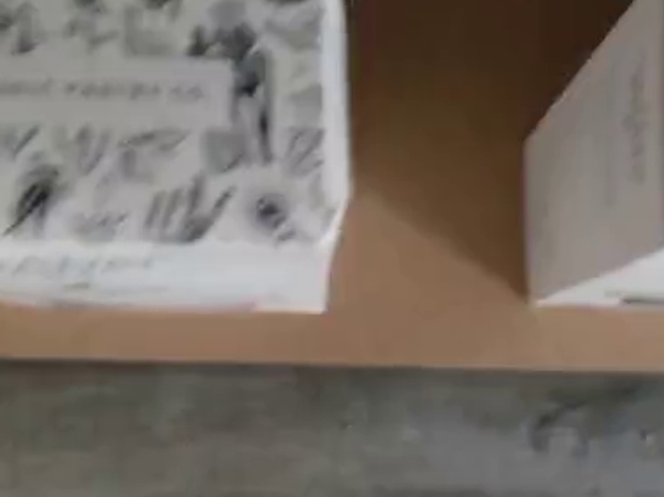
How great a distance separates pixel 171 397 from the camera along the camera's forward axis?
471 mm

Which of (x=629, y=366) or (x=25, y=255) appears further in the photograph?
(x=629, y=366)

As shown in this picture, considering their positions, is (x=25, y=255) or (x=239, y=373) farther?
(x=239, y=373)

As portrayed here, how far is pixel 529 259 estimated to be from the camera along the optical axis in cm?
40.0

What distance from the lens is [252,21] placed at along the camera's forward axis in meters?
0.226

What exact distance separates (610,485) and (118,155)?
1.050ft

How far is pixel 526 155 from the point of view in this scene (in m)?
0.407

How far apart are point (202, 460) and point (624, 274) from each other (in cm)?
24.4

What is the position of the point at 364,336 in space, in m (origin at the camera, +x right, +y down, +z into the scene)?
(0.012, 0.034, 0.406)

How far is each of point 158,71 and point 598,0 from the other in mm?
252

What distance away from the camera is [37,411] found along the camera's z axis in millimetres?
469

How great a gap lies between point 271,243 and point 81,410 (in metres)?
0.270

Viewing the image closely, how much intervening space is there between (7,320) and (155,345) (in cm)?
5.4

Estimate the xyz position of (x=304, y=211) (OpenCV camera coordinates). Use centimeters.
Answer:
(-0.6, -0.8, 22.5)

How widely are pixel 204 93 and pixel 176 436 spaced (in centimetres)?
27.1

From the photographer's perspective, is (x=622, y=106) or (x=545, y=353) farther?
(x=545, y=353)

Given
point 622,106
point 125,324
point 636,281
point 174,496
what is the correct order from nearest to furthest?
1. point 622,106
2. point 636,281
3. point 125,324
4. point 174,496

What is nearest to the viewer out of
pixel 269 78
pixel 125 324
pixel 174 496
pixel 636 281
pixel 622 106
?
pixel 269 78

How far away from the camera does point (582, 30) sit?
42.1 centimetres

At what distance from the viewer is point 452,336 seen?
1.333 feet

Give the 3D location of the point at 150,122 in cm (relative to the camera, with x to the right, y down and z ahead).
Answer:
(-3.8, -2.6, 22.5)

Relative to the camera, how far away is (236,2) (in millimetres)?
226

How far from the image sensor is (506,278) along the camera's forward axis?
409 millimetres
